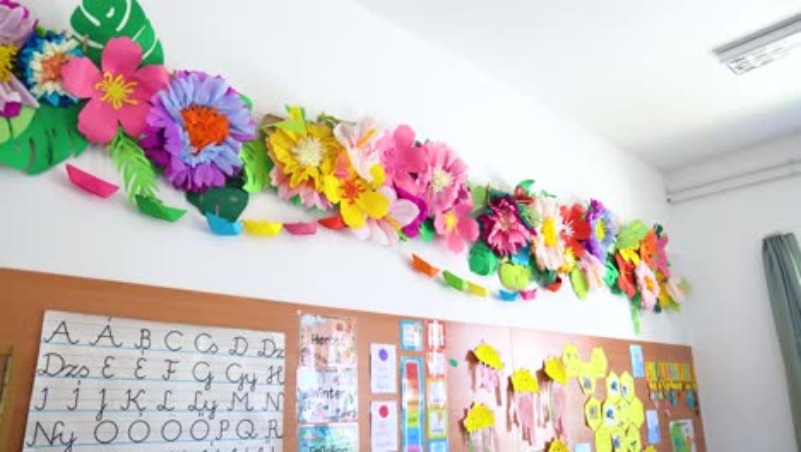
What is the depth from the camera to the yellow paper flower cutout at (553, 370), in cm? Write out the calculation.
Edge pixels: (555, 357), (555, 382)
Real size across the line of sight ≈ 8.6 cm
Size in pixels = 382 - 357 = 25 px
Focal length ≈ 600 px
Distance from the camera = focal length * real size / size in pixels = 600 * 8.6 / 25 = 206.4 cm
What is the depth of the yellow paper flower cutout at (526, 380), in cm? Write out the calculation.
Edge pixels: (510, 380), (538, 380)
Real size across the line of sight ≈ 8.7 cm
Size in pixels = 538 - 510 = 28 px
Distance from the camera = focal length * real size / size in pixels = 600 * 8.7 / 28 = 186.4 cm
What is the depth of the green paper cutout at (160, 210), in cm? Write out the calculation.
Edge pixels: (135, 196), (183, 216)
Real size across the line of sight ≈ 10.1 cm
Size in pixels = sqrt((183 - 135)^2 + (216 - 196)^2) = 52 px
Distance from the camera = focal length * real size / size in pixels = 600 * 10.1 / 52 = 116.5 cm
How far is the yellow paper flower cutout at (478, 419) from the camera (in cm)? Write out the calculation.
Edge pixels: (462, 421), (495, 421)
Real size across the line of sight ≈ 9.5 cm
Size in pixels = 495 - 462 = 33 px
Distance from the camera = focal length * real size / size in pixels = 600 * 9.5 / 33 = 172.7 cm
